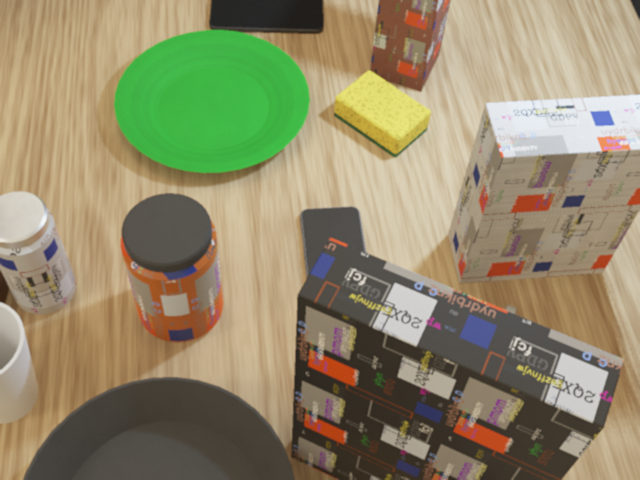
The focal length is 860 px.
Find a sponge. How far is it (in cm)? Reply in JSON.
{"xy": [382, 113], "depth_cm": 101.8}
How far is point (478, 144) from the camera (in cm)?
82.2
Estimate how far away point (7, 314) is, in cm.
77.0
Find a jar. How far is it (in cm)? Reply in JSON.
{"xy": [173, 266], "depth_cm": 76.0}
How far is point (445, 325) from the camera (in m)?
0.555
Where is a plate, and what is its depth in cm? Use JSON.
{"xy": [211, 101], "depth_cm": 105.9}
